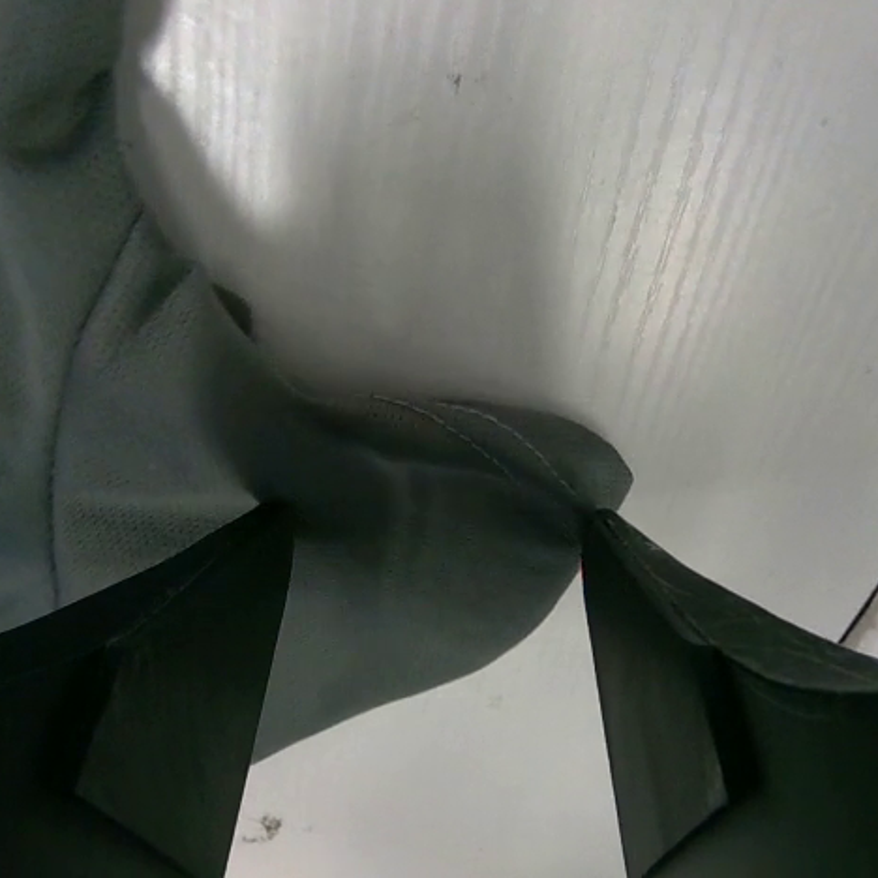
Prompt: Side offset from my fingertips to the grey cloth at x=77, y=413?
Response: 63 millimeters to the left, more or less.

